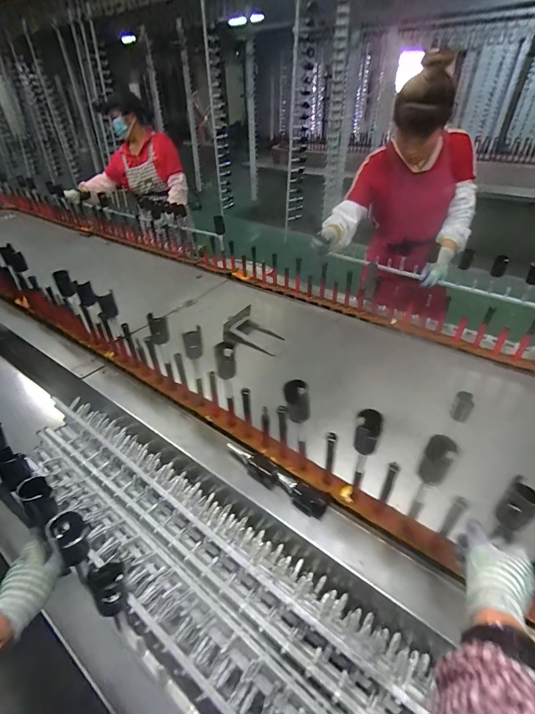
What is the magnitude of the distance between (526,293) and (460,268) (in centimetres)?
22.3

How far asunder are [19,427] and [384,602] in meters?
1.24

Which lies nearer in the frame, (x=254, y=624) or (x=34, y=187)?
(x=254, y=624)

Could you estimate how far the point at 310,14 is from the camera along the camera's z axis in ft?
6.57

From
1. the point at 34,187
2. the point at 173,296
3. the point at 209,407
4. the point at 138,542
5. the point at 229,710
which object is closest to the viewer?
the point at 229,710

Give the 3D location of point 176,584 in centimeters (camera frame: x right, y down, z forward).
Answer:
(-17.0, 42.8, 63.0)

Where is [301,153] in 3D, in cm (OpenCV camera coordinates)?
(23.0, -136.6, 225.5)

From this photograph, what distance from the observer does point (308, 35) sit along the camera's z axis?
2.07 m

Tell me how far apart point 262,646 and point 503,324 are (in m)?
0.96

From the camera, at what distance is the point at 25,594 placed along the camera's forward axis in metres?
0.47

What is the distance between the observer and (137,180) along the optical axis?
2052 mm

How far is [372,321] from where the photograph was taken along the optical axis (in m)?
1.15

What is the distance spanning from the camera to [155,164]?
200.5 cm

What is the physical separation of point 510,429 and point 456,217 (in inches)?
32.91

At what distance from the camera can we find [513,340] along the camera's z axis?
932 millimetres

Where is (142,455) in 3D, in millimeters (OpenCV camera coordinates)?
(-299, 235, 801)

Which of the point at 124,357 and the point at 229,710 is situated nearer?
the point at 229,710

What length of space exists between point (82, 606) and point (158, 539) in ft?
0.57

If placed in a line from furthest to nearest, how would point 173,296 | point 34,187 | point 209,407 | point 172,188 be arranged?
point 172,188, point 34,187, point 173,296, point 209,407

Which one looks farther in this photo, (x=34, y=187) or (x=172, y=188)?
(x=172, y=188)

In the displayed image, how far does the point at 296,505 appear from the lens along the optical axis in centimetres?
66.1

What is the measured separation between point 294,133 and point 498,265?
1630mm

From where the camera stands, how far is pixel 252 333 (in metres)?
1.14
